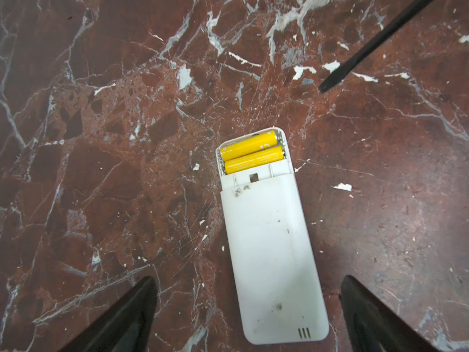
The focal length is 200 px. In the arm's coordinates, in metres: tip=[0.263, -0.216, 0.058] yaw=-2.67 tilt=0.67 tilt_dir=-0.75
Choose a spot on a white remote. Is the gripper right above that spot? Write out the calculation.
White remote: at (272, 243)
Going straight down, the gripper lands at: (261, 268)
Gap right in the image ≈ 0.007 m
Gap up in the image ≈ 0.014 m
Image right, in the arm's axes = (cos(yaw), sin(yaw)) = (cos(-2.67), sin(-2.67)) = (-0.891, -0.454)
Image up, in the arm's axes = (-sin(yaw), cos(yaw)) = (0.454, -0.891)
Move = gap right × image right + gap up × image up = 0.007 × (-0.891, -0.454) + 0.014 × (0.454, -0.891) = (0.000, -0.016) m
Goal = tip + move = (0.263, -0.216) + (0.000, -0.016) = (0.263, -0.232) m
Length of the move = √(0.000² + (-0.016)²) = 0.016 m
Lined up (within 0.02 m)? 0.016 < 0.02, so yes
